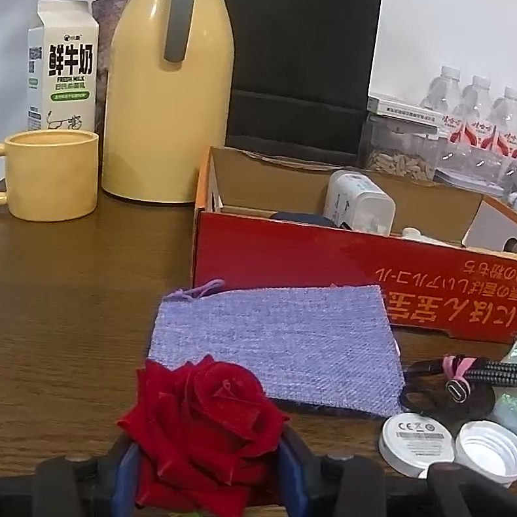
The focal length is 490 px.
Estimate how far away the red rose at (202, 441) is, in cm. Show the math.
Actual size ≈ 4.4 cm
Edges: (184, 512), (223, 362)
Apparent size = √((223 − 184)² + (512 − 362)²) = 155 px
Distance from the camera = focal length × actual size / apparent size = 490 × 4.4 / 155 = 13.9 cm
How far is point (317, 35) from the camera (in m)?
0.551
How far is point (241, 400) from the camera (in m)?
0.135
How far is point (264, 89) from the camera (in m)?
0.593
